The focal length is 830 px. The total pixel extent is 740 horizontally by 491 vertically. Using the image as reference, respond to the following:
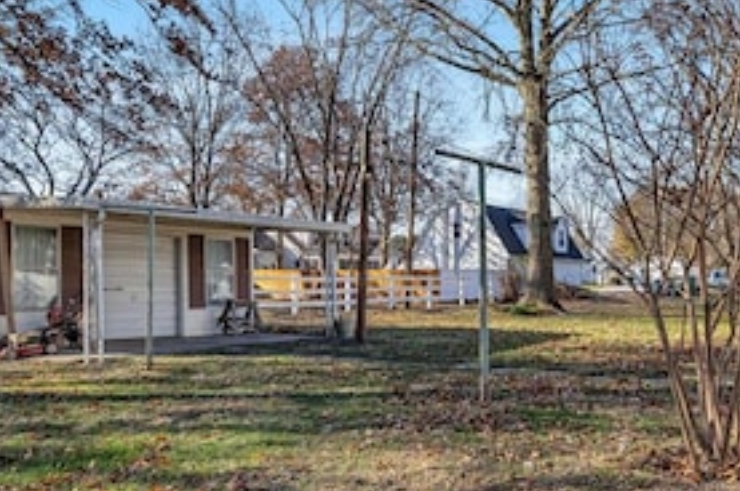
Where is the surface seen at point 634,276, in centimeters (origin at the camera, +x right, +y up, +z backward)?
(176, -21, -531)

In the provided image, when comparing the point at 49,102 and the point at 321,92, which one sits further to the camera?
the point at 321,92

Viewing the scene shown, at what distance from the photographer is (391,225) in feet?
127

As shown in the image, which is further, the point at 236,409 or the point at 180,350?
the point at 180,350

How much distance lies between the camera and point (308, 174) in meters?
33.8

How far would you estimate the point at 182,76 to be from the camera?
3170 cm

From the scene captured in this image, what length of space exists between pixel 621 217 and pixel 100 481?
3.79m

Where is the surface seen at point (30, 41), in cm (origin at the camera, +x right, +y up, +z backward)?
(-388, 236, -1031)

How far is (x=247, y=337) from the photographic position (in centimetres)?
1631

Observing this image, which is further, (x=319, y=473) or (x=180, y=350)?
(x=180, y=350)

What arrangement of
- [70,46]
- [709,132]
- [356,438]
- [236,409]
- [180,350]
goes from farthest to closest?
[180,350] → [70,46] → [236,409] → [356,438] → [709,132]

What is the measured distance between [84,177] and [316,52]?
10372 millimetres

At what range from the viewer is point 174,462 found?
5.94m

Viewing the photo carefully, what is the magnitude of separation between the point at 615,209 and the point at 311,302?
675 inches

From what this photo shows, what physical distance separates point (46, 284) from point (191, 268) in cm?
263

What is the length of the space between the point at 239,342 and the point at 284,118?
1820 centimetres

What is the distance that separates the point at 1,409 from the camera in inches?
333

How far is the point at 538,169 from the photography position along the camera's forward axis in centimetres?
1834

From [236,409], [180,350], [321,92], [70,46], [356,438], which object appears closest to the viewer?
[356,438]

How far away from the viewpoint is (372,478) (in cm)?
525

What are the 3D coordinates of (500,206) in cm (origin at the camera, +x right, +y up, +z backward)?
(731, 209, -4493)

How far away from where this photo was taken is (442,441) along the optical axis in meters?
6.21

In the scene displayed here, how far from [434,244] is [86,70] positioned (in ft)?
113
